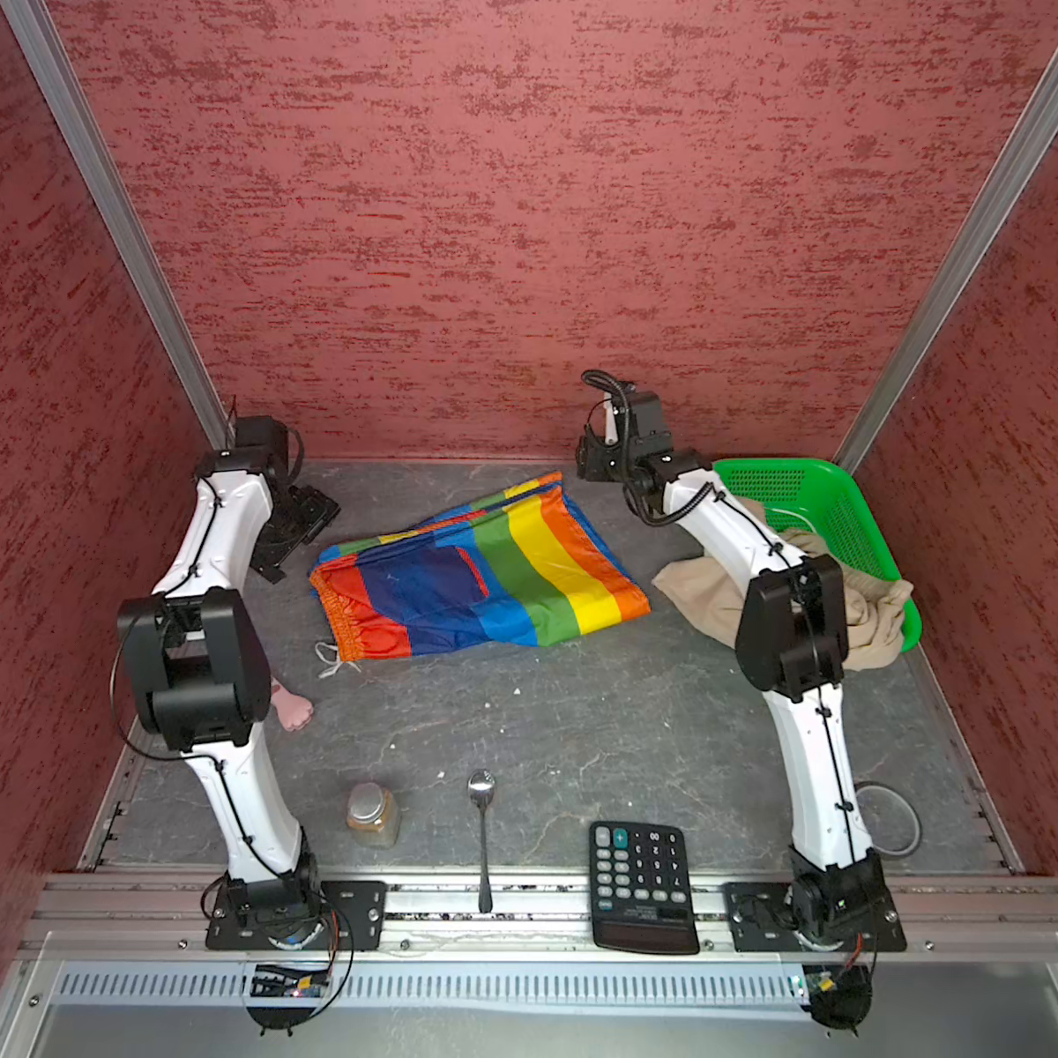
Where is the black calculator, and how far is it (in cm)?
(643, 890), 75.5 cm
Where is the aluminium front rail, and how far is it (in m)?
(106, 919), 0.762 m
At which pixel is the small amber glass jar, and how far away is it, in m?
(374, 815), 0.723 m
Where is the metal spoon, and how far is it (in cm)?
(483, 786), 84.4 cm
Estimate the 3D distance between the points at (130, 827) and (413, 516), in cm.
61.3
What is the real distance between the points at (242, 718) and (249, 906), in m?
0.262
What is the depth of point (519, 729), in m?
0.906
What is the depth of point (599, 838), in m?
0.800
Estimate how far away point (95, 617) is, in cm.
85.7
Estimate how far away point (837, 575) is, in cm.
62.0
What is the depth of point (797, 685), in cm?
62.2
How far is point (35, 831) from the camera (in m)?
0.758
